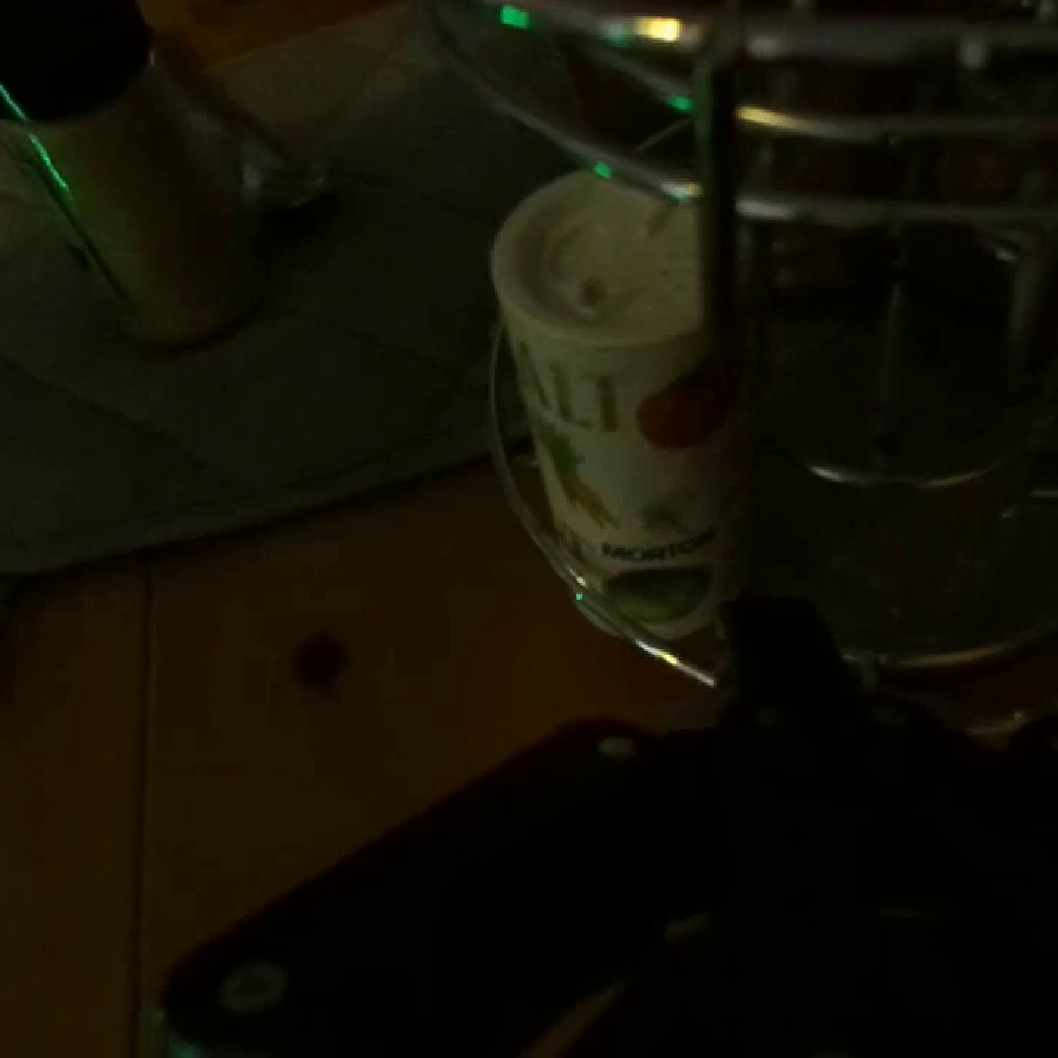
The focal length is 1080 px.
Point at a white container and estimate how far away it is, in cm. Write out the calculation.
Location: (635, 401)
Endpoints: (531, 428), (742, 377)
Size in pixels = √((742 − 531)² + (428 − 377)²) = 217 px
Actual size ≈ 3.5 cm
Distance from the camera = focal length × actual size / size in pixels = 1080 × 3.5 / 217 = 17.4 cm
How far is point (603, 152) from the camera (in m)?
0.121
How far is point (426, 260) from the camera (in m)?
0.314
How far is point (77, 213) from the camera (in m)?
0.269
